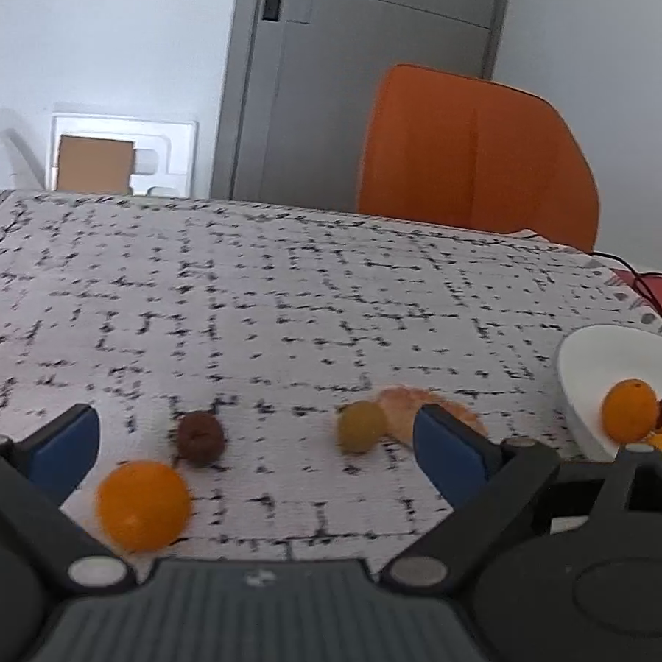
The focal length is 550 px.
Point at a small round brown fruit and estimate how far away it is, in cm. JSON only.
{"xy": [200, 442], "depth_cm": 24.3}
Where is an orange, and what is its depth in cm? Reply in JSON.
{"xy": [143, 502], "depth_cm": 19.5}
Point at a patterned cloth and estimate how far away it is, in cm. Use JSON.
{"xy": [143, 309], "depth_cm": 35.2}
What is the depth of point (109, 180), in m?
1.674
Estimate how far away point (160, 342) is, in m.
0.322
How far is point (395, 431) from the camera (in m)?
0.280
